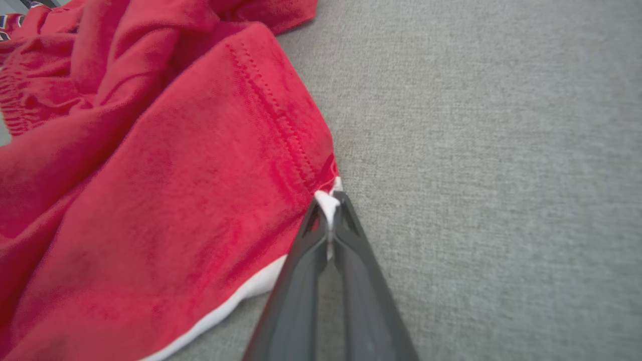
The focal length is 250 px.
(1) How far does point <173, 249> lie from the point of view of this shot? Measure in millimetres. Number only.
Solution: 87
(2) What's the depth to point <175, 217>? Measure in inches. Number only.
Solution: 3.4
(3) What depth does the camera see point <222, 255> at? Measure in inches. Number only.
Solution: 3.6
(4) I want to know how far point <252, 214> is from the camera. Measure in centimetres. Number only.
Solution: 9.3
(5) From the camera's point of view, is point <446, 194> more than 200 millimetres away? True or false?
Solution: False.
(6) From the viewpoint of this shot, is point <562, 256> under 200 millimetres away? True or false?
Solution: True.
